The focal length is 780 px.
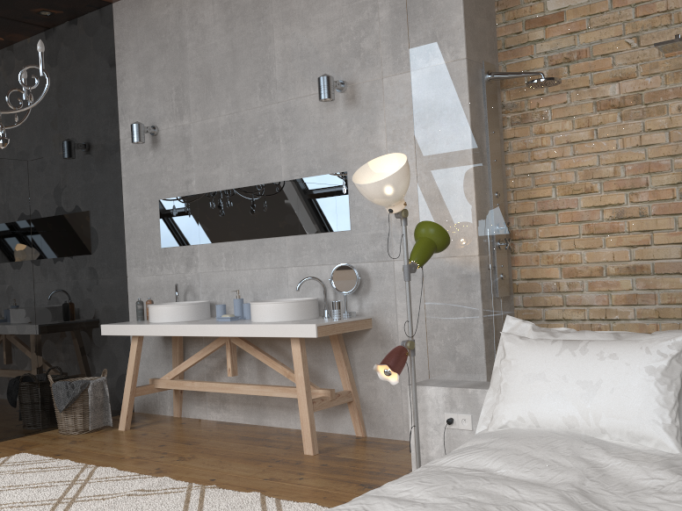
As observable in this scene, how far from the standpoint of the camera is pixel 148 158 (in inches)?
242

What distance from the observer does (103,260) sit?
6174mm

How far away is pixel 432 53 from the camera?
3.87 metres

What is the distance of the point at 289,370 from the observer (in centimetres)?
496

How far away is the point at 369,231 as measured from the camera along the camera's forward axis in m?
4.89

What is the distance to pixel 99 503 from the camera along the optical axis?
375 cm

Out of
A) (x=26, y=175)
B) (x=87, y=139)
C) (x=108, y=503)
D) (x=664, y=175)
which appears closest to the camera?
(x=664, y=175)

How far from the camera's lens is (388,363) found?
3.43 meters

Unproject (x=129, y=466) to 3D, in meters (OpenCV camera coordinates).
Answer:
(-1.22, 1.22, 4.50)

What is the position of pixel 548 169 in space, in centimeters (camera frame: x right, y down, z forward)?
(94, -39, 353)

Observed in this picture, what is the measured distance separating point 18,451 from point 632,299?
3922mm

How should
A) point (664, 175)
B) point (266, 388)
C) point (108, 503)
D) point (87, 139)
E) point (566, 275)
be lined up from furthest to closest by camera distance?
point (87, 139), point (266, 388), point (108, 503), point (566, 275), point (664, 175)

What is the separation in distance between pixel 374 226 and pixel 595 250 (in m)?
1.72

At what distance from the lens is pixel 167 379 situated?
18.6 feet

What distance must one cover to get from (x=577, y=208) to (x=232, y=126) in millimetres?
2902

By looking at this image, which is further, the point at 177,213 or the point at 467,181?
the point at 177,213

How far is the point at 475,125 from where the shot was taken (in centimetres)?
374

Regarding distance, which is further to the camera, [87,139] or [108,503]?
[87,139]

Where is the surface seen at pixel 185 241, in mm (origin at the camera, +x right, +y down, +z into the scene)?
(-1179, -110, 5902)

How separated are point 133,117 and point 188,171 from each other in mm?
806

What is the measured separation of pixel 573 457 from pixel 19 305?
14.2 ft

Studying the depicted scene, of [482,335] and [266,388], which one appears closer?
[482,335]

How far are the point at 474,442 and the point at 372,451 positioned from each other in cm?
169
